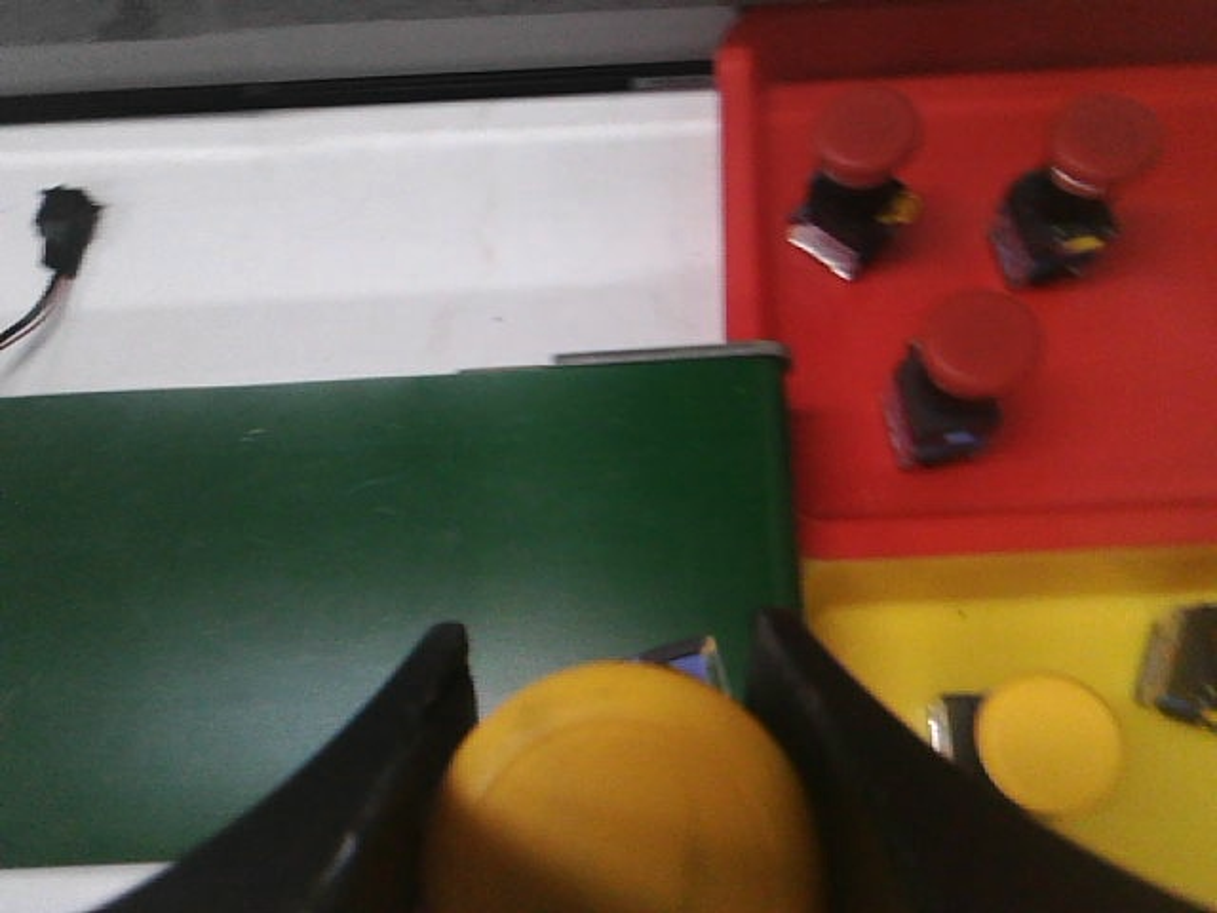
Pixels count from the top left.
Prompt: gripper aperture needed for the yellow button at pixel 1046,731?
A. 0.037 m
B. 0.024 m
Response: A

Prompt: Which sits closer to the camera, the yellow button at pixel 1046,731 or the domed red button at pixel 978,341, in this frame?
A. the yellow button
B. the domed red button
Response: A

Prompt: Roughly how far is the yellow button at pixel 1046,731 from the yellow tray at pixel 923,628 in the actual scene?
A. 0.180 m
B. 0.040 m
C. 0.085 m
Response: C

